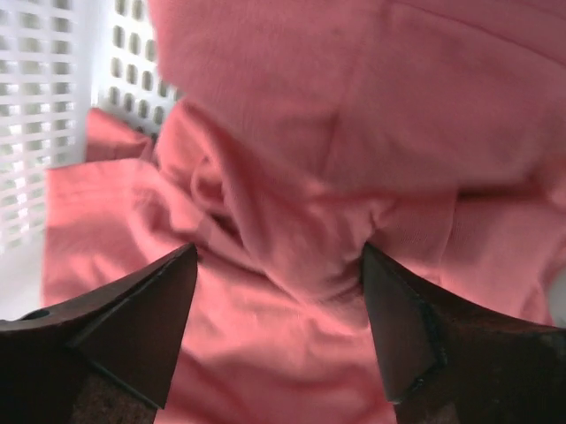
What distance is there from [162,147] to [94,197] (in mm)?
73

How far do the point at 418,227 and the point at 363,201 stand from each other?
24 mm

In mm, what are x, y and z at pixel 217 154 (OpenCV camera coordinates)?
(-27, -21, 128)

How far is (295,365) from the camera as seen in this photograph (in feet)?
0.560

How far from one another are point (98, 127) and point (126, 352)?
153 millimetres

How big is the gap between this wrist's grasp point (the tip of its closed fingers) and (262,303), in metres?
0.025

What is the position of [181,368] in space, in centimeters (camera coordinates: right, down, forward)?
(-5.3, 7.8, 17.0)

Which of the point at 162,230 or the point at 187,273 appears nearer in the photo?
the point at 187,273

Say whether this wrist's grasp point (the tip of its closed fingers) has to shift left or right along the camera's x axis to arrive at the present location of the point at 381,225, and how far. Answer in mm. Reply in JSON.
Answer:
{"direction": "right", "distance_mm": 40}

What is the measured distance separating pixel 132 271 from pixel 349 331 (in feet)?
0.374

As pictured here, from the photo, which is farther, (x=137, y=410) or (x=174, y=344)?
(x=174, y=344)

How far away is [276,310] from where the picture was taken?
15.8cm

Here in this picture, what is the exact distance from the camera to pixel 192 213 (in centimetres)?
15.0

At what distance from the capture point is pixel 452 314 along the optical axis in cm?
7.5

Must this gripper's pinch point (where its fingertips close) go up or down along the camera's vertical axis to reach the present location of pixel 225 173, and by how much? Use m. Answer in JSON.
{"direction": "up", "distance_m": 0.032}

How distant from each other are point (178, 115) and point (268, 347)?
0.113 meters

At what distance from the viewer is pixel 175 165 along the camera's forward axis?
148 millimetres

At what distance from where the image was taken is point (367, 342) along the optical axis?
168 millimetres

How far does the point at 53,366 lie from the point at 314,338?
0.410ft

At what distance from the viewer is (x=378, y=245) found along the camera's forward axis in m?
0.136

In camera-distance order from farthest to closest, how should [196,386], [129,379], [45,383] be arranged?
[196,386] → [129,379] → [45,383]

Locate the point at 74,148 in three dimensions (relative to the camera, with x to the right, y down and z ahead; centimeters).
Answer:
(-12.9, -3.7, 20.7)

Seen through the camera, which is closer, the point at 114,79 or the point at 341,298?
the point at 341,298

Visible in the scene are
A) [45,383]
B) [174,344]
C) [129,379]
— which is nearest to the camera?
[45,383]

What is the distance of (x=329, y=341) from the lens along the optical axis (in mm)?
169

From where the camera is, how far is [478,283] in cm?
14.0

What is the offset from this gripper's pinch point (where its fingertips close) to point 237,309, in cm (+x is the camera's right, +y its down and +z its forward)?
(-1.8, 2.7, 0.8)
